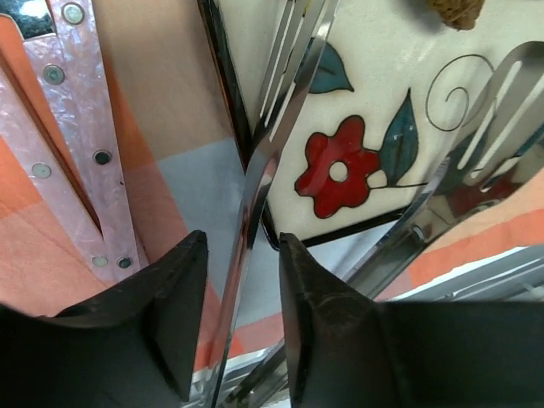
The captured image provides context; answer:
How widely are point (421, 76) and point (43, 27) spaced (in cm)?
14.1

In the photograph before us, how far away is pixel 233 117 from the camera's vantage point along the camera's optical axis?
138mm

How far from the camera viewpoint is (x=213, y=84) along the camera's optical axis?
145mm

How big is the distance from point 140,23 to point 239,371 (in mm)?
196

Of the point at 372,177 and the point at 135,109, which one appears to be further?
the point at 372,177

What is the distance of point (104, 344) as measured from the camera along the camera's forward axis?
5.7 cm

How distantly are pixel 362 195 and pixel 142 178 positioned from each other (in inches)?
3.76

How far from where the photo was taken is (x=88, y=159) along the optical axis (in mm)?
136

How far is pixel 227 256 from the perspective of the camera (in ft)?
0.61

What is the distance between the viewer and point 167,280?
0.10m

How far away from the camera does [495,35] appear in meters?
0.16

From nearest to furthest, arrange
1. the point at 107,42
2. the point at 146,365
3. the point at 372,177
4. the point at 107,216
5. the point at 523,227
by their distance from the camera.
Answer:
the point at 146,365 < the point at 107,42 < the point at 107,216 < the point at 372,177 < the point at 523,227

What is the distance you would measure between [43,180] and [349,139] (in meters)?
0.12

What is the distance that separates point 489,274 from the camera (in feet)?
0.88

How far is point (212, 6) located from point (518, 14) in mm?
129

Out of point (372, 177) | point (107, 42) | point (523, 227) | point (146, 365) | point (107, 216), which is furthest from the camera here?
point (523, 227)

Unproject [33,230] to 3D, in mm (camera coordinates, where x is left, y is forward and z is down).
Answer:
(94, 151, 11)

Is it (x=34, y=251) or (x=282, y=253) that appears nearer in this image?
(x=282, y=253)

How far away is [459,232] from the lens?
22.4 cm

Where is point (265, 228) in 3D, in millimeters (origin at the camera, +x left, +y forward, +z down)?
(3, 170, 11)

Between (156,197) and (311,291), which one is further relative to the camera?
(156,197)

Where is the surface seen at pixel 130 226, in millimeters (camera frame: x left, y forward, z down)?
(56, 152, 9)

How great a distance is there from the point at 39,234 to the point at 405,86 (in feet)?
0.53
